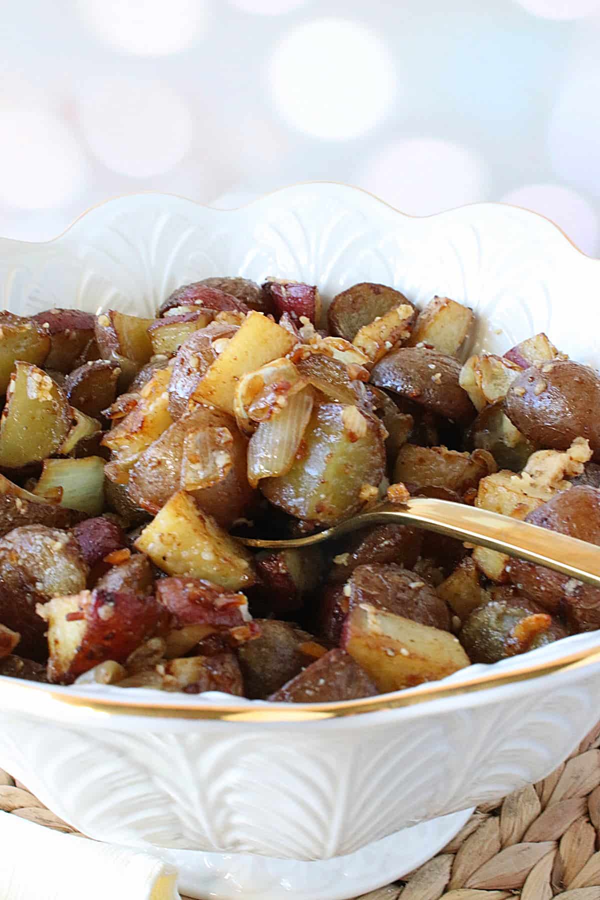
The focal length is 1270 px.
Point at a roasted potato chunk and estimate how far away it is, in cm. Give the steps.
Location: (97, 629)
Edge pixels: (49, 646), (163, 607)
Apparent size = √((163 − 49)² + (646 − 607)²) = 120 px
Physical size ≈ 3.3 cm
Distance from the camera = focal length × physical size / apparent size = 1270 × 3.3 / 120 = 34.9 cm
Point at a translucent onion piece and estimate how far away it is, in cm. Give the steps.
Location: (279, 438)
Edge pixels: (250, 484), (310, 390)
Apparent size = √((310 − 250)² + (484 − 390)²) = 112 px
Physical size ≈ 3.4 cm
Distance from the camera = focal length × physical size / apparent size = 1270 × 3.4 / 112 = 38.6 cm
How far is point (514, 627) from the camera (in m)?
0.368
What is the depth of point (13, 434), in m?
0.439
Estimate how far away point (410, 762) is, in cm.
32.1
